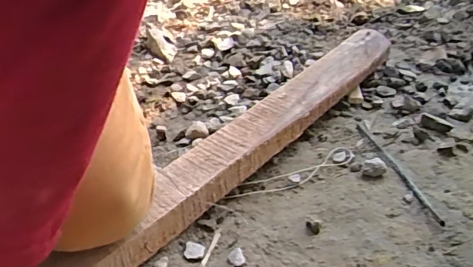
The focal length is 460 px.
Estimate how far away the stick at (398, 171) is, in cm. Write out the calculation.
Opposite edges: (357, 123), (445, 224)
Actual size ~ 16.5 cm
Size in the image = sqrt((445 - 357)**2 + (224 - 123)**2) = 134 px
Depth = focal length * actual size / size in the image = 460 * 16.5 / 134 = 56.6 cm
